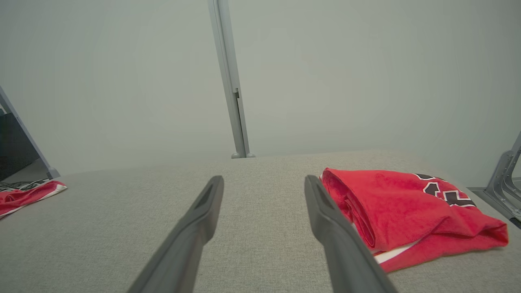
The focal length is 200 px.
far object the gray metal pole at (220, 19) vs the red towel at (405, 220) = the gray metal pole
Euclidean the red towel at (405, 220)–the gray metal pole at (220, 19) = 73 cm
